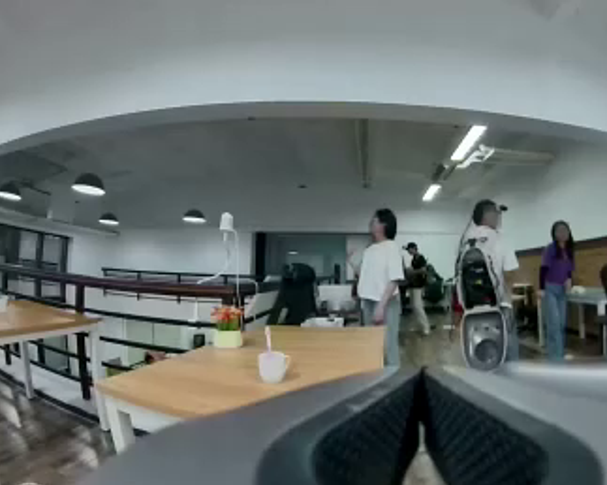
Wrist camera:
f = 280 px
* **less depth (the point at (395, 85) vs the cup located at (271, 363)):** cup located at (271, 363)
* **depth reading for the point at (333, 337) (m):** 1.45
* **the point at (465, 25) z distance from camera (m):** 1.52
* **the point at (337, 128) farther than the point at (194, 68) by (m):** 2.57
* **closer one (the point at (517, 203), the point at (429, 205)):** point at (517, 203)
